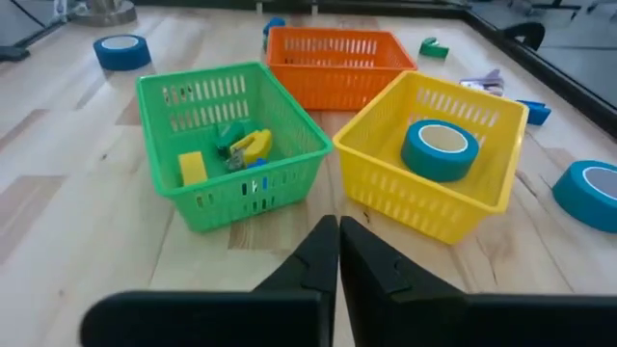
Taking depth into account, the point at 73,78 and the point at 78,40 are 0.128 metres apart.
A string stretched from the point at 87,188 to the point at 200,229 would measure 0.109 metres.
The distance between the lens and the point at 78,40 is 0.455 metres.
The camera's distance to the point at 416,22 comes out to 0.604 metres.
The point at 254,157 lies at roughly 0.259 metres from the camera.
The 3D distance between the point at 254,157 and the point at 416,22 comes to 0.512 metres.
